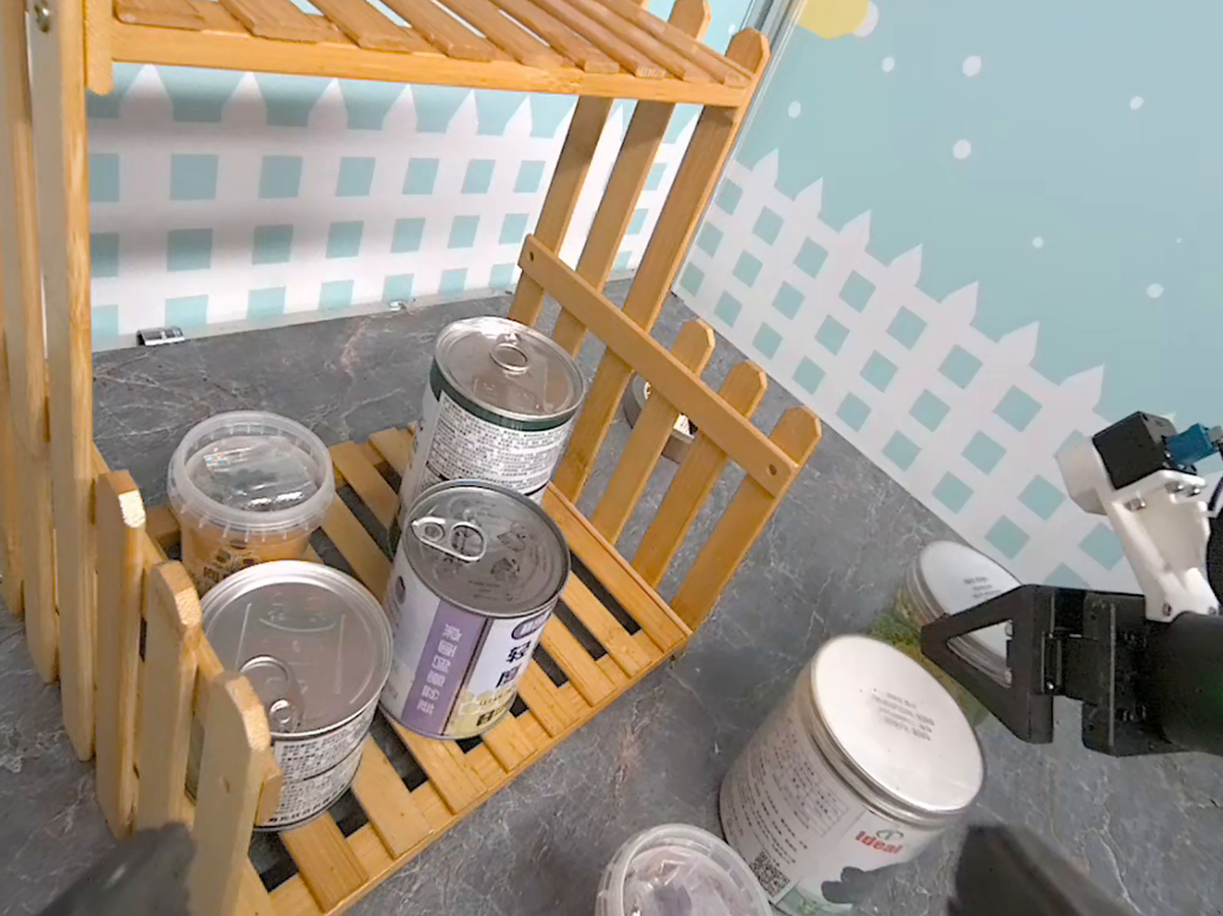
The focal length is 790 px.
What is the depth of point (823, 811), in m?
0.343
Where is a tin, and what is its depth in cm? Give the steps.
Pixel: (477, 576)
Edge pixels: (390, 577), (535, 643)
Size in the image = √((535 − 390)² + (643 − 577)²) = 159 px
Real size ≈ 6.6 cm
Depth = focal length × real size ÷ size in the image = 790 × 6.6 ÷ 159 = 32.8 cm
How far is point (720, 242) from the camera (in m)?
0.915
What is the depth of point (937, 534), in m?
0.680
